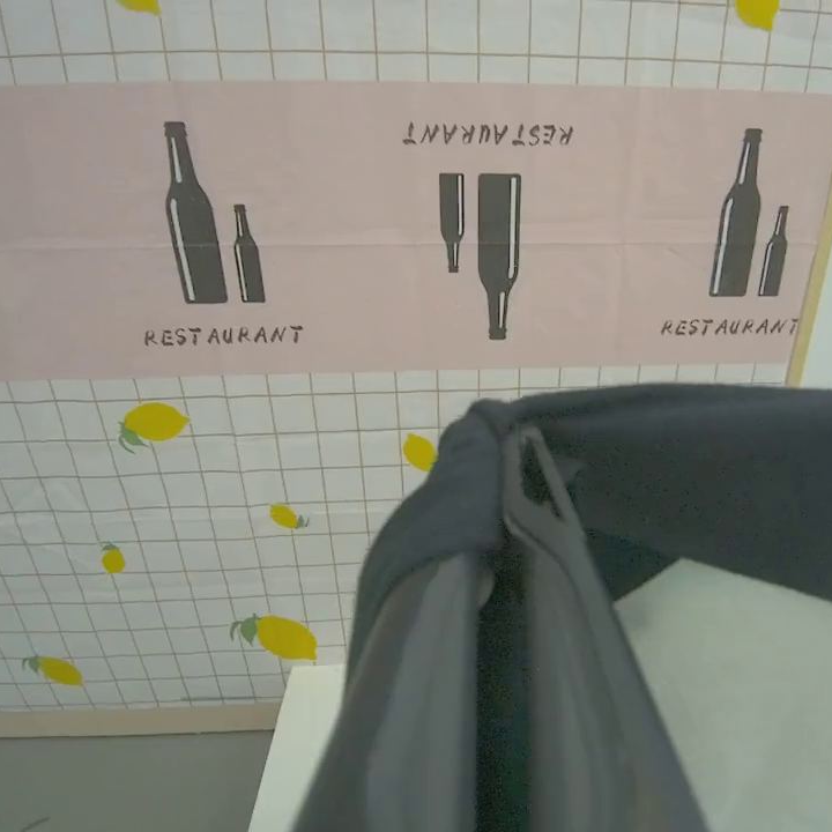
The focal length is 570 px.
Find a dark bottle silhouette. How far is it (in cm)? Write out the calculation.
Position in the image: (740, 206)
Endpoints: (726, 296), (754, 128)
Apparent size = √((754 − 726)² + (296 − 128)²) = 170 px
Real size ≈ 18.3 cm
Depth = focal length × real size ÷ apparent size = 570 × 18.3 ÷ 170 = 61.4 cm
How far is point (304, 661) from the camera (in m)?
0.86
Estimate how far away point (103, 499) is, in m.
0.72
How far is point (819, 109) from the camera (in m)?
0.60
